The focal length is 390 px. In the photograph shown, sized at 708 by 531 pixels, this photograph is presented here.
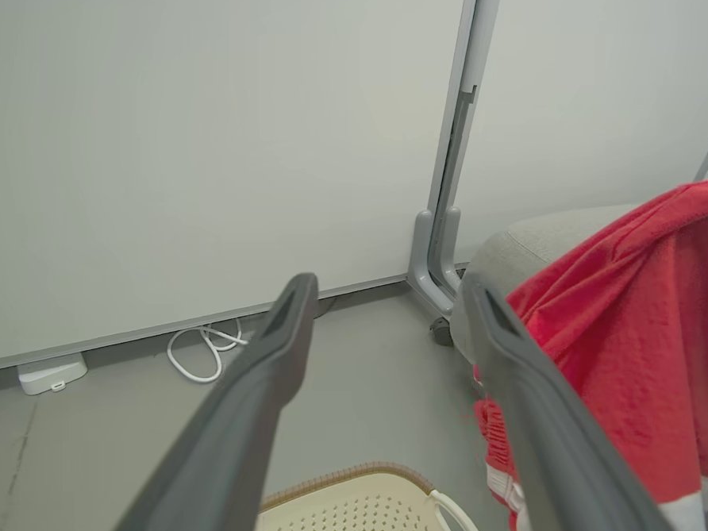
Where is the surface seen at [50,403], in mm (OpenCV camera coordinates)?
(-488, 223, 670)

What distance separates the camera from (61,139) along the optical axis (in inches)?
20.93

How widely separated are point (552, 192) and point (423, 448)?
0.727 m

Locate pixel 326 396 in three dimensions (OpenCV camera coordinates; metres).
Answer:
(-0.046, 0.234, 0.702)

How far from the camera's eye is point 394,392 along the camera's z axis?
2.344 ft

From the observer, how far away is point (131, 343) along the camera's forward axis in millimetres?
799

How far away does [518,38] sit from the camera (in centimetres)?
69.8

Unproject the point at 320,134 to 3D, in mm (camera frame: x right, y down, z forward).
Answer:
(-55, -221, 659)

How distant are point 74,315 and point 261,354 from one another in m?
0.716

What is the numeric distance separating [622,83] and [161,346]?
118.5 centimetres

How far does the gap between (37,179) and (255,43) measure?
13.47 inches

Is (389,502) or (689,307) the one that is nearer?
(689,307)

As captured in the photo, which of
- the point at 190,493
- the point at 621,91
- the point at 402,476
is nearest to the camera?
the point at 190,493

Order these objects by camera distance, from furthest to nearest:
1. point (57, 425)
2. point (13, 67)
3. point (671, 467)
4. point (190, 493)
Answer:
point (57, 425)
point (13, 67)
point (671, 467)
point (190, 493)

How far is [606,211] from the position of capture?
600 millimetres

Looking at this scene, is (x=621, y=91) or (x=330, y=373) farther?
(x=621, y=91)

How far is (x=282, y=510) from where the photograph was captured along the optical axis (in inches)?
15.99

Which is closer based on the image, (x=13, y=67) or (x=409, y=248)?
(x=13, y=67)

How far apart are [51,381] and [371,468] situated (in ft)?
1.928

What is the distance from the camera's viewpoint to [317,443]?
0.624 meters

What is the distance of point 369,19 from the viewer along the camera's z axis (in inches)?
23.34

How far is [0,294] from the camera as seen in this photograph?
60.0 centimetres

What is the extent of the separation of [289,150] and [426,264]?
0.421m
